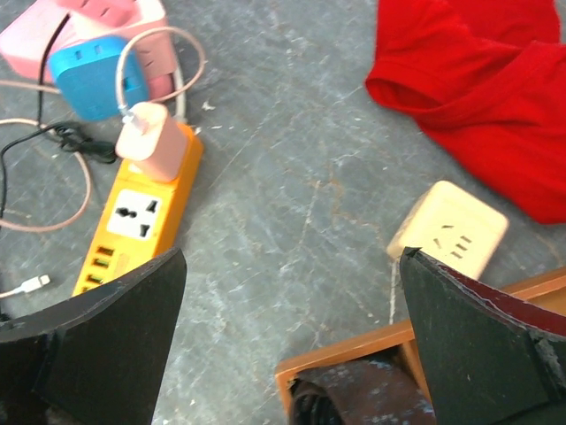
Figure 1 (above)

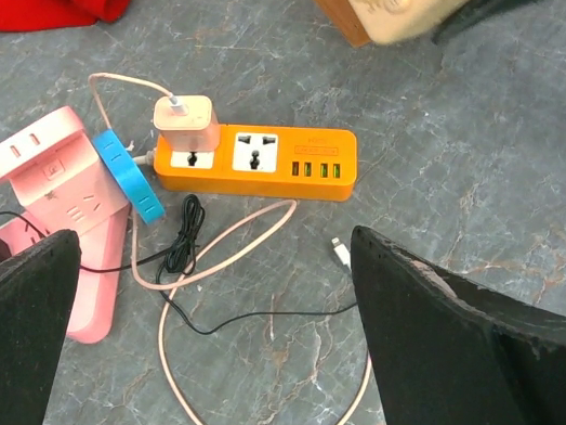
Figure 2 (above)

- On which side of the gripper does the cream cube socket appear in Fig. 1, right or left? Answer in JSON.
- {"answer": "right"}
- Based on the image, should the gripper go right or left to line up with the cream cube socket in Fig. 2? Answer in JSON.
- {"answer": "left"}
